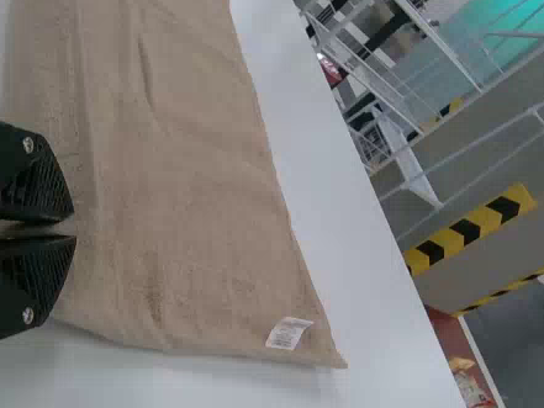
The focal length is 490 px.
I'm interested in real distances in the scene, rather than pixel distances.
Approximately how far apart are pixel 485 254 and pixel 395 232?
43.9cm

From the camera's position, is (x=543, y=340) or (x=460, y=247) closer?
(x=460, y=247)

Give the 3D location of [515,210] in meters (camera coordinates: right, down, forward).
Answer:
(1.064, 0.030, 2.206)

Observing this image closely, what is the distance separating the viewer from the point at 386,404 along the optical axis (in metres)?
0.397

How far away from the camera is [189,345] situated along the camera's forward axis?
28.0cm

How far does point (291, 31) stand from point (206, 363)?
0.735 meters

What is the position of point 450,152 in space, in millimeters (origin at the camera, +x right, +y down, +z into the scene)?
(894, -258, 2520)

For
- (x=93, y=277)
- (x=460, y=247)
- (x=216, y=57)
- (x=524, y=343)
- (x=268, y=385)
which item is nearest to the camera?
(x=93, y=277)

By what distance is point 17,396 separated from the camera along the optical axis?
0.199 m

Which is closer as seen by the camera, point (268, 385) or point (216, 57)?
point (268, 385)

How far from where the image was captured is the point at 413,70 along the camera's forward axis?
9.214ft

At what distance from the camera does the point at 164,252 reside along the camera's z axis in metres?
0.308

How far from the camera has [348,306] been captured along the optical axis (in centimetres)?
44.8

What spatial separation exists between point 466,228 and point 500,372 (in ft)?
4.149

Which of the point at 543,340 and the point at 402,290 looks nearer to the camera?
the point at 402,290

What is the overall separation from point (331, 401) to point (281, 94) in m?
0.426

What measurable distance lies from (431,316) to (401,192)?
2.425 feet

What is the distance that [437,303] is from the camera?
2803 mm

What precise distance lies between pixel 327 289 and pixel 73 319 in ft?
0.836

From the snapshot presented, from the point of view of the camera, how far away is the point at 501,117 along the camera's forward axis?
238.2cm

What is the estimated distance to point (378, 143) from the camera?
249.7 centimetres

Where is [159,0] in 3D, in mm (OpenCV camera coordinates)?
(-121, -219, 523)

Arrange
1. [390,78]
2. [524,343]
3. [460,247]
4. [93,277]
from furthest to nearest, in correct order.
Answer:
[524,343]
[390,78]
[460,247]
[93,277]
